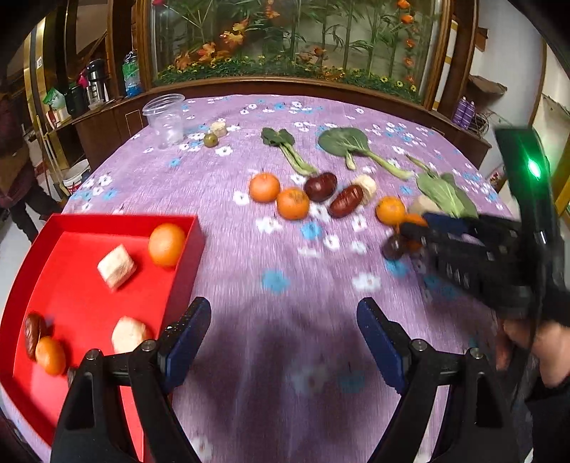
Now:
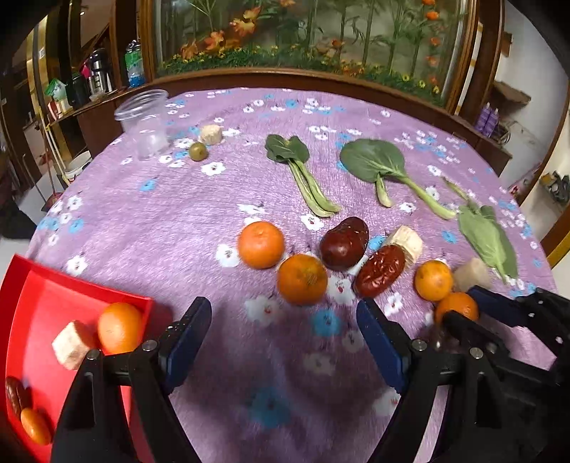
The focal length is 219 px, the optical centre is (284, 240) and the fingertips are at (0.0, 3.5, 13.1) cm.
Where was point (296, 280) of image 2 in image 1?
[288, 199]
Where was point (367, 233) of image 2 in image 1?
[335, 179]
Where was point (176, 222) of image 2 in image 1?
[202, 181]
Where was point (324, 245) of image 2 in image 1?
[306, 185]
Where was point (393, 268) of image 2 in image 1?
[354, 194]
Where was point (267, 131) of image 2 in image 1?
[261, 126]
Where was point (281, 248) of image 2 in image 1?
[278, 189]
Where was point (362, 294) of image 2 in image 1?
[334, 214]
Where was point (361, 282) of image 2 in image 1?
[333, 206]
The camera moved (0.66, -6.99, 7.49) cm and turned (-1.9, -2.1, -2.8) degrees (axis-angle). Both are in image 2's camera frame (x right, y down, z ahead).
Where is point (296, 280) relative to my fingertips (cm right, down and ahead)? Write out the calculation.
In image 1: (288, 199)
Lens distortion: small
Without the rotation = (288, 199) rotated by (1.9, 2.1, 2.8) degrees = (298, 192)
Shift in y = 192 - 280 = -88 px
Pixels from centre = 192 - 240 = -48 px
Depth = (focal length * move down - pixels from centre * move ahead) / shift = (219 * (-6.99) - (-48) * 7.49) / (-88) = (-1530.81 - (-359.52)) / (-88) = -1171.29 / (-88) = 13.3 cm
Right of the camera = (x - centre x) * depth / focal length = (296 - 284) * 13.3 / 219 = 0.7 cm
Down from the camera = (y - centre y) * depth / focal length = (280 - 240) * 13.3 / 219 = 2.4 cm
From the fingertips = (right, down, depth) - fingertips = (0.7, 2.4, 13.3) - (0.0, 3.5, 13.1) = (0.7, -1.1, 0.2) cm
Is that point where the fingertips would close? maybe
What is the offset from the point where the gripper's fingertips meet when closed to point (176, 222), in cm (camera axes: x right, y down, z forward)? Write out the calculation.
In image 1: (202, 181)
Lens distortion: too large to triangulate
Estimated depth ≈ 18.0 cm
Right of the camera ≈ -9.7 cm
Down from the camera ≈ -1.6 cm
From the fingertips = (right, down, depth) - fingertips = (-9.7, -1.6, 18.0) - (0.0, 3.5, 13.1) = (-9.7, -5.1, 4.9) cm
Is that point where the fingertips would close? no
